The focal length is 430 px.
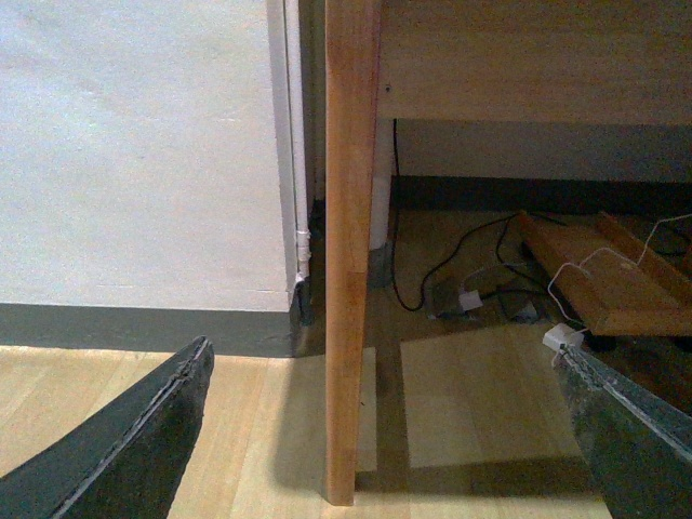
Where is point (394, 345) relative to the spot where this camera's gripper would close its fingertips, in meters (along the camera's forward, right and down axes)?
(0.813, 0.094, 0.147)

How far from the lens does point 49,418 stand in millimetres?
739

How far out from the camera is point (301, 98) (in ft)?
2.259

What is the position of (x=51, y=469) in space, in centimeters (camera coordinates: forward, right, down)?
(6.2, -4.3, 3.0)

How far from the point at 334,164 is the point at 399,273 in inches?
32.14

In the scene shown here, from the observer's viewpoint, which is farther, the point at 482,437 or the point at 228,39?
the point at 482,437

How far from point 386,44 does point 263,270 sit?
52.9 cm

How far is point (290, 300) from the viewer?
2.697 feet

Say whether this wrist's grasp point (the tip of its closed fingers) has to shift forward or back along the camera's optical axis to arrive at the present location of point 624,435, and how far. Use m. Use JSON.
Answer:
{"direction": "back", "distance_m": 0.022}

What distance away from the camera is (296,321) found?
34.77 inches

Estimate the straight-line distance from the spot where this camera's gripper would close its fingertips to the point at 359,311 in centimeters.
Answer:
33.3

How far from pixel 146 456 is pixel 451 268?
3.722ft

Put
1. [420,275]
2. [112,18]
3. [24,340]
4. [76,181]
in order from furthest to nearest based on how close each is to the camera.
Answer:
[420,275] → [24,340] → [76,181] → [112,18]

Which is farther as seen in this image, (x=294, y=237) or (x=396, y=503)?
(x=294, y=237)

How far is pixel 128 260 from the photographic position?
2.522 ft

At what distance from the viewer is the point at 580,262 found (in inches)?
38.73

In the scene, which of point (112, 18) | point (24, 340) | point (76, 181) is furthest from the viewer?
point (24, 340)

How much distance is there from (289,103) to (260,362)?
50.2 centimetres

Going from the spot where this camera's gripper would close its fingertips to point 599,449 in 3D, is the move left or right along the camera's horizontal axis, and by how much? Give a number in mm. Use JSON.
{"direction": "right", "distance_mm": 42}

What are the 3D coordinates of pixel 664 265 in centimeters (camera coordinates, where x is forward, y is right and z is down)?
(91.6, 68.4, 0.0)

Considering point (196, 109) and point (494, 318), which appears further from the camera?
point (494, 318)

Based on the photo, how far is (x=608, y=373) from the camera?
8.6 cm

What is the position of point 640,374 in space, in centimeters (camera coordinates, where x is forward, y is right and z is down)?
(86.2, 59.5, 22.0)

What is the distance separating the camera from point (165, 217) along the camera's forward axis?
72.4 cm

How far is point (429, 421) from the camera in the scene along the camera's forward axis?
29.19 inches

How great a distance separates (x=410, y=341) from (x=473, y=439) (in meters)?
0.261

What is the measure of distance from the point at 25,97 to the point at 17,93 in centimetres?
1.0
